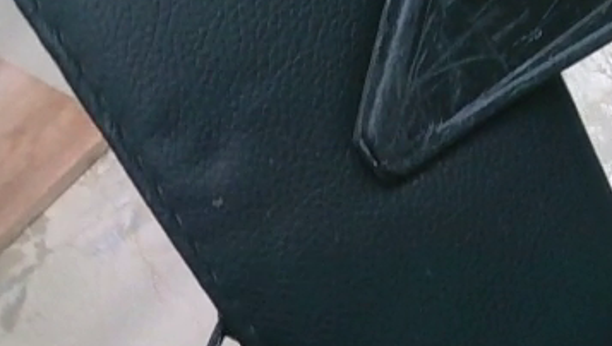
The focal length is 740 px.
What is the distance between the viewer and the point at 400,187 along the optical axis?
15.0cm

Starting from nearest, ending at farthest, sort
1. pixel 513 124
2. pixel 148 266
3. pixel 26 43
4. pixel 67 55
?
pixel 67 55 → pixel 513 124 → pixel 148 266 → pixel 26 43

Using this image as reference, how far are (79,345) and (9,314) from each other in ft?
0.18

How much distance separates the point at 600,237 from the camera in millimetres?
165

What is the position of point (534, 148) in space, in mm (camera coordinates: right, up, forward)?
(46, 5, 158)

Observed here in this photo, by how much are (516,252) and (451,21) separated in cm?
5.0

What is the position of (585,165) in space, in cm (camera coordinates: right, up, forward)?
(5.9, 0.1, 16.3)

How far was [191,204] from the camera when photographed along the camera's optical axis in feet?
0.46

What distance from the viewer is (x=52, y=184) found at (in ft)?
1.63

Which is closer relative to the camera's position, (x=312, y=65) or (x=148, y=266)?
(x=312, y=65)

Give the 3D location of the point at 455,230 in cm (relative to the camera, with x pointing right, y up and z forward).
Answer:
(3.0, -1.2, 15.4)

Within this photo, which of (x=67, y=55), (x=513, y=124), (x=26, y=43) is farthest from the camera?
(x=26, y=43)

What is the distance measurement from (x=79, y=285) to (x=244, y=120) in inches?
13.92

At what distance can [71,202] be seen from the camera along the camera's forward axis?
50.2 centimetres

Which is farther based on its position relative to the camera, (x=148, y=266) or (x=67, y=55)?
(x=148, y=266)

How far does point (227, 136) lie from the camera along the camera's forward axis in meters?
0.14

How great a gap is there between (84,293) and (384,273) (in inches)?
13.63

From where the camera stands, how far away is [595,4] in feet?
0.50

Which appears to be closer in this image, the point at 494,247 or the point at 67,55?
the point at 67,55

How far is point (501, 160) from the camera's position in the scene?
15.6 cm

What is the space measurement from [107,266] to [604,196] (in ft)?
1.19

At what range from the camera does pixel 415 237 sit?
0.497 ft
